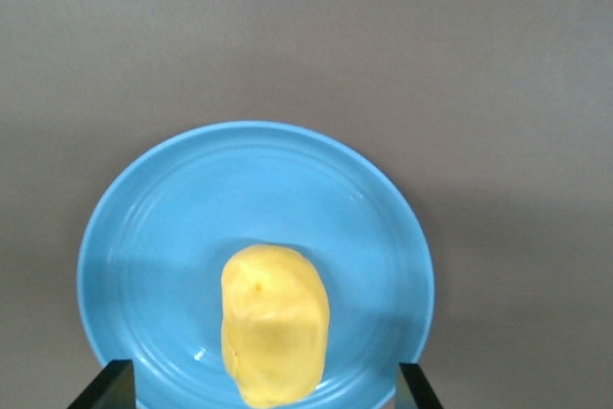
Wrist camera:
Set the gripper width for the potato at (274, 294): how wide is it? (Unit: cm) Best guess: 5.6 cm.
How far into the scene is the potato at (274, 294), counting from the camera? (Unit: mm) Somewhere near 227 mm.
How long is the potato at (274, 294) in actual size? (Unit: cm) That's around 8.4 cm.
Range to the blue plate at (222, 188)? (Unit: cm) 25.1 cm, roughly.
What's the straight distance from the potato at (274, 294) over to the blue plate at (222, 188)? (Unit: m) Close to 0.067 m.
